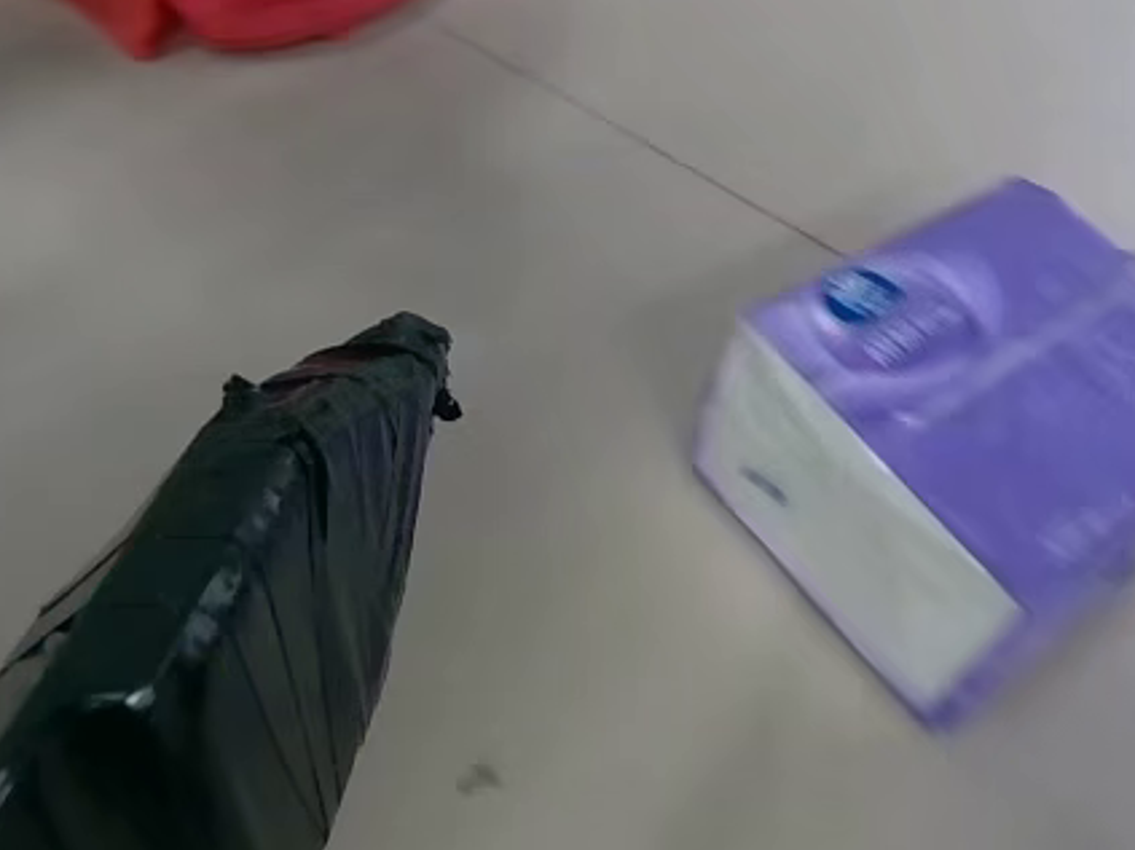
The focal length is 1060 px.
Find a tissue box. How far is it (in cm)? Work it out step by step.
Location: (921, 427)
Endpoints: (837, 268), (1117, 582)
Size in pixels = √((1117 - 837)² + (582 - 268)²) = 421 px
Physical size ≈ 8.6 cm
Depth = focal length · physical size / size in pixels = 1060 · 8.6 / 421 = 21.7 cm
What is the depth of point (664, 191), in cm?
33.2
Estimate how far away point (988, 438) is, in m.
0.21
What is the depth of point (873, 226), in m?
0.34
